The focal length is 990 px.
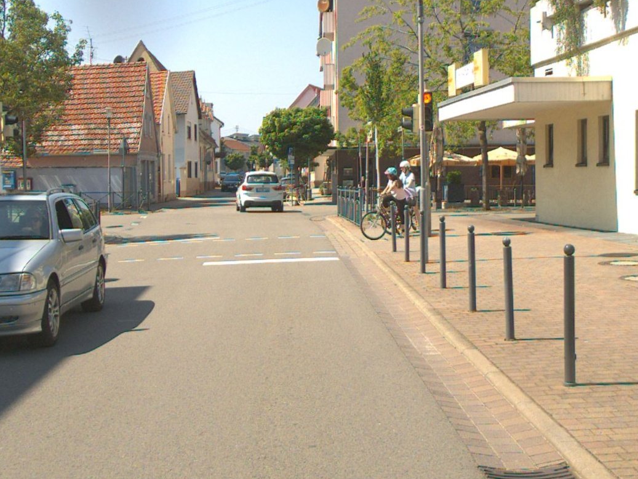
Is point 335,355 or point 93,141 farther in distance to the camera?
point 93,141

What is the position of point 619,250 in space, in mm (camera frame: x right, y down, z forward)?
(4912, 165, 16373)

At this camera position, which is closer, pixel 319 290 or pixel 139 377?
pixel 139 377

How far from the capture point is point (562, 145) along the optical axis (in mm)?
23755

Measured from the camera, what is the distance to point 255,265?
16.9 m

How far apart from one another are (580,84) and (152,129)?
129 feet

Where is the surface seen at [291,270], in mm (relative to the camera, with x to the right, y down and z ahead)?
(-433, 466, 15819)

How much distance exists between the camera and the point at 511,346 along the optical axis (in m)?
8.85

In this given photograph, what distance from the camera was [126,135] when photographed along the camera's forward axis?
52.8m

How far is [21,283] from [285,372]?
9.15 ft

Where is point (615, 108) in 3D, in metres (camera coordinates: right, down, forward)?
(6.11, -2.57, 20.53)

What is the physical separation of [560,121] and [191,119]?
54664 millimetres

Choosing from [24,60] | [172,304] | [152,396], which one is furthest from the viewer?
[24,60]

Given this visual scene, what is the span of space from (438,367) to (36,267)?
12.3ft

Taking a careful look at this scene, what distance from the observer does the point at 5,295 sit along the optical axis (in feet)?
29.1

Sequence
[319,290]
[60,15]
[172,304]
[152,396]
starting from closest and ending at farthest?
[152,396], [172,304], [319,290], [60,15]

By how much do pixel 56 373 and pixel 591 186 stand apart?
53.9ft

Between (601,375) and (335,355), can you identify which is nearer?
(601,375)

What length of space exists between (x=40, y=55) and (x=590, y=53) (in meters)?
14.8

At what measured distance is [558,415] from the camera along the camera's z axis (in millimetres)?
6448

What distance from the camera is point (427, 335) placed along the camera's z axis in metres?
9.96

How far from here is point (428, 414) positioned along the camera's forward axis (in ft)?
21.7

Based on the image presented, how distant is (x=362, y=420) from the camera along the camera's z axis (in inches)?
256
